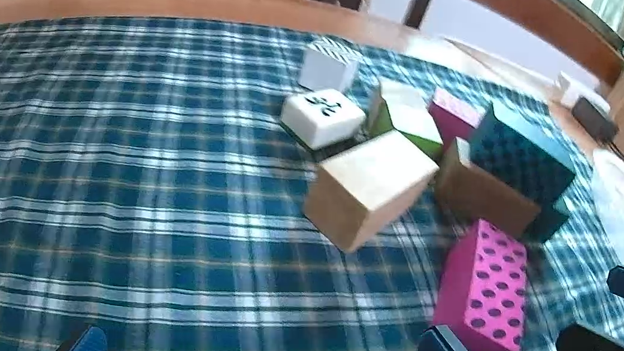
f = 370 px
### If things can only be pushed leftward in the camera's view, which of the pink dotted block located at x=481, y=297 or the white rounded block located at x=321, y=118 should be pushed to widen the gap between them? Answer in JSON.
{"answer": "the white rounded block"}

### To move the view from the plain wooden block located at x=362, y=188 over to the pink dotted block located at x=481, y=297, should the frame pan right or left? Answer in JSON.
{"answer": "right"}

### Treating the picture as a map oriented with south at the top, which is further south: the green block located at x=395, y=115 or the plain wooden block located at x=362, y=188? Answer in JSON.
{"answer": "the green block"}

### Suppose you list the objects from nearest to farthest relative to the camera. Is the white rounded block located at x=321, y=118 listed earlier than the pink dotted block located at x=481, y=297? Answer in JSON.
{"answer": "no"}

